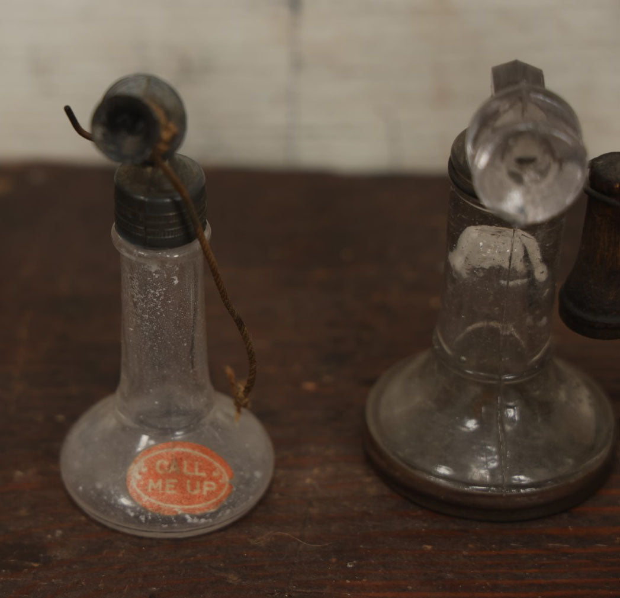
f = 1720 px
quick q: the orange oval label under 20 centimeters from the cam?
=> no
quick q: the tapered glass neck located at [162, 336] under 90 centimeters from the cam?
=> yes
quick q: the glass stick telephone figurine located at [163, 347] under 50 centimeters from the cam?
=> yes
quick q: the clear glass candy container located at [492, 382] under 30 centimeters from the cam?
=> no
